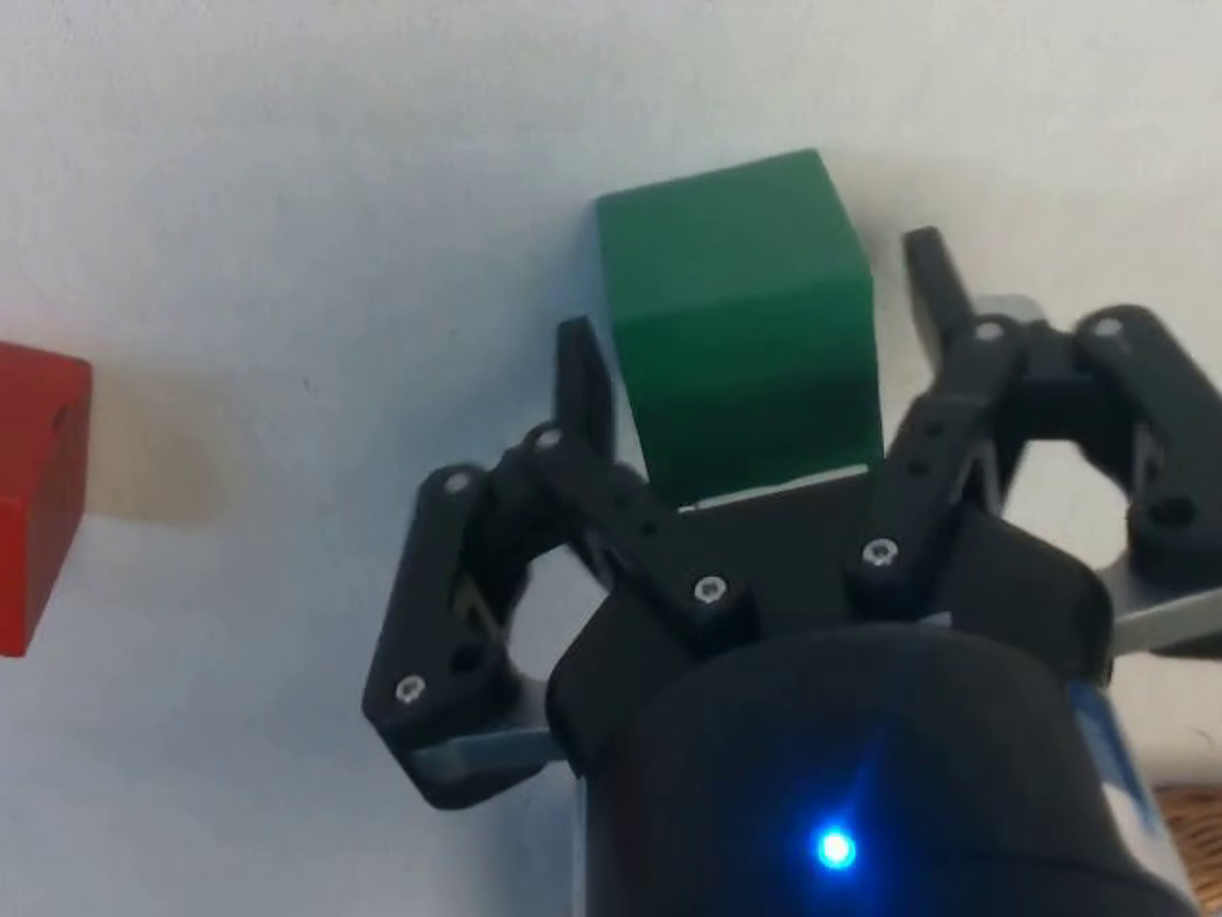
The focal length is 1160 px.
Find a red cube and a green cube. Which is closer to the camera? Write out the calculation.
Red cube: at (29, 497), depth ≈ 23.3 cm
Green cube: at (736, 285), depth ≈ 21.0 cm
Comparison: 21.0 < 23.3
Answer: green cube
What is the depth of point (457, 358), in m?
0.276
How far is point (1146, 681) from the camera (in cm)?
37.0
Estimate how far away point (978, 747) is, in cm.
10.9
